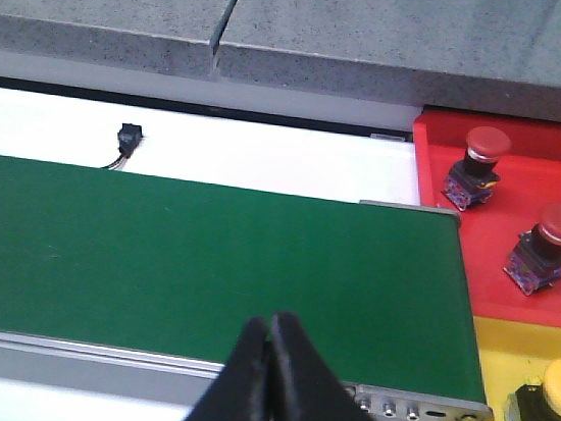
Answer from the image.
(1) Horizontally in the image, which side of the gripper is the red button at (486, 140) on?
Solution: Right.
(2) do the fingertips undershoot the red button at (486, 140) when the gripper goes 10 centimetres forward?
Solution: Yes.
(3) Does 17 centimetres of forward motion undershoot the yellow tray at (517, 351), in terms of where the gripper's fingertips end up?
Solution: Yes.
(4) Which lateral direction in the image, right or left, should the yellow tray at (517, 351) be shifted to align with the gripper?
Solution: Left.
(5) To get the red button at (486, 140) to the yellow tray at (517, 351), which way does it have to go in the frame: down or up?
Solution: Down.
